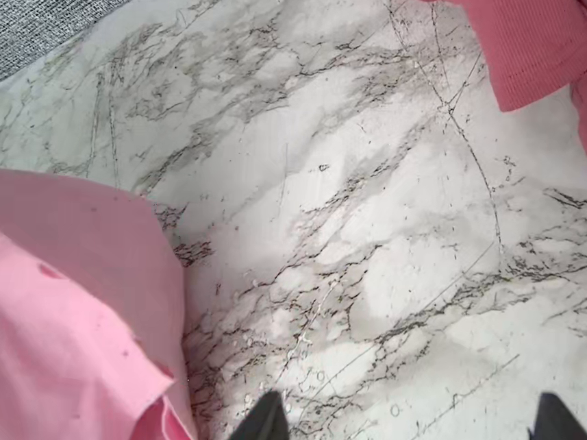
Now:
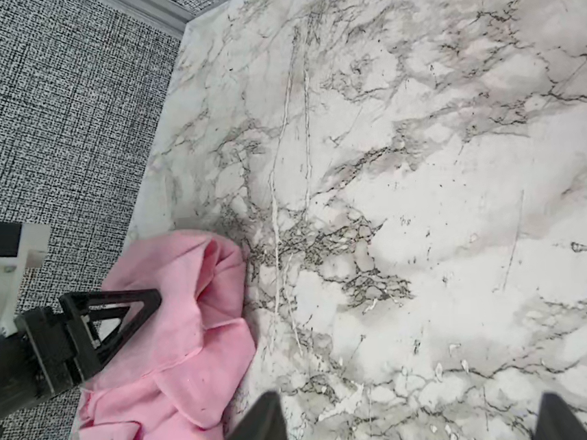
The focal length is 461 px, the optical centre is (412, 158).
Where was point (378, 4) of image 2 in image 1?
[174, 39]
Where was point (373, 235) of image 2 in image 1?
[178, 218]
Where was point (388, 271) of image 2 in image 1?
[193, 240]
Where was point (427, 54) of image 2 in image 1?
[215, 68]
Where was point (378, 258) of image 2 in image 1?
[184, 234]
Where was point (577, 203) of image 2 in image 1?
[321, 139]
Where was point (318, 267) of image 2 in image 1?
hidden
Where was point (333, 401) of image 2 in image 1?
hidden
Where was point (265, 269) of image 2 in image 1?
hidden
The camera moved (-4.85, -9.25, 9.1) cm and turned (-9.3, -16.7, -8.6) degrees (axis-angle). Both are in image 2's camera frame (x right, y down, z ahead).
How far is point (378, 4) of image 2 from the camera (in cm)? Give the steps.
Match in image 1: (174, 39)
Lens distortion: small, but non-square pixels can throw off triangulation
Depth ≈ 40.7 cm
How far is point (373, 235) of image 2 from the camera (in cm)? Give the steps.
Match in image 1: (178, 218)
Lens distortion: small
With the camera's turn undone = (178, 218) rotated by (9.3, 16.7, 8.6) degrees = (329, 118)
Parallax in y = 118 − 235 = -117 px
Pixels from centre = 118 − 158 = -40 px
Depth = (focal length × move down − pixels from centre × move ahead) / parallax = (461 × (-9.25) − (-40) × 9.1) / (-117) = (-4264.25 − (-364)) / (-117) = -3900.25 / (-117) = 33.3 cm
